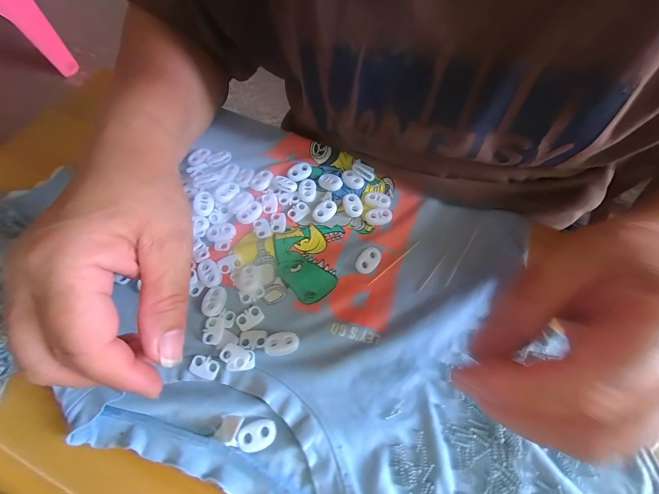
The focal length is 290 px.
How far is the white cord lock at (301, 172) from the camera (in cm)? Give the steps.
Opposite edges: (287, 172), (311, 172)
Physical size ≈ 2.2 cm
Apparent size = 311 - 287 = 24 px
Depth = focal length × physical size / apparent size = 290 × 2.2 / 24 = 26.6 cm
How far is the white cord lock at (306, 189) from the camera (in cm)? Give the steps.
Opposite edges: (307, 178), (307, 202)
Physical size ≈ 2.1 cm
Apparent size = 202 - 178 = 24 px
Depth = focal length × physical size / apparent size = 290 × 2.1 / 24 = 25.4 cm
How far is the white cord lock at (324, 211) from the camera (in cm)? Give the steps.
Opposite edges: (334, 202), (315, 221)
Physical size ≈ 2.2 cm
Apparent size = √((334 - 315)² + (221 - 202)²) = 27 px
Depth = focal length × physical size / apparent size = 290 × 2.2 / 27 = 23.6 cm
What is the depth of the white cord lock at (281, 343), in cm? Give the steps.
Opposite edges: (263, 346), (299, 340)
Physical size ≈ 2.4 cm
Apparent size = √((299 - 263)² + (346 - 340)²) = 36 px
Depth = focal length × physical size / apparent size = 290 × 2.4 / 36 = 19.3 cm
